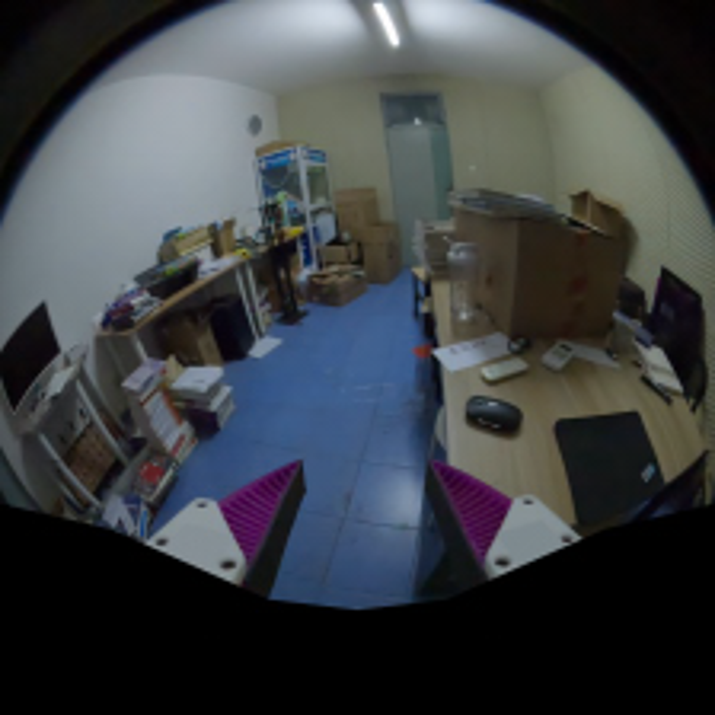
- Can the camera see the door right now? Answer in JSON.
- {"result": true}
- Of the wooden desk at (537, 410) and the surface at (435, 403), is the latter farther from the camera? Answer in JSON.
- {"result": true}
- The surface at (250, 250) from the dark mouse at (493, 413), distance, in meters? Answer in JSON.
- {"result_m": 2.39}
